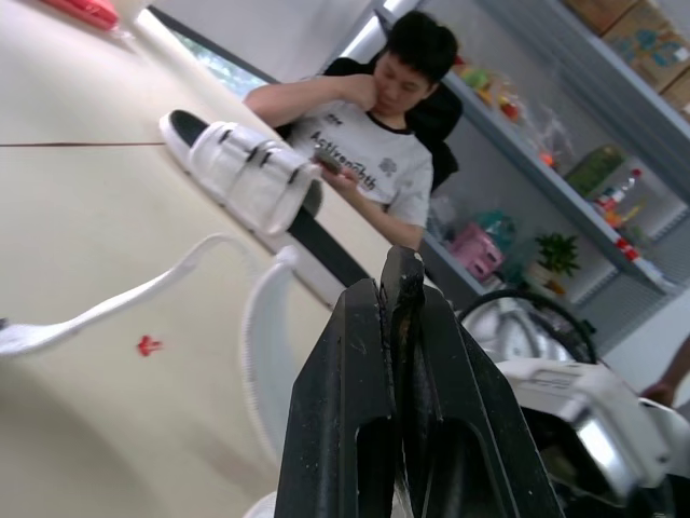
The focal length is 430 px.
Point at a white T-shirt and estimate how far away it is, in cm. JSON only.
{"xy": [391, 162], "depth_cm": 112.8}
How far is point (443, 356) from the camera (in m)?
0.067
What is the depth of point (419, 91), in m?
1.060
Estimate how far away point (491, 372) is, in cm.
6.8
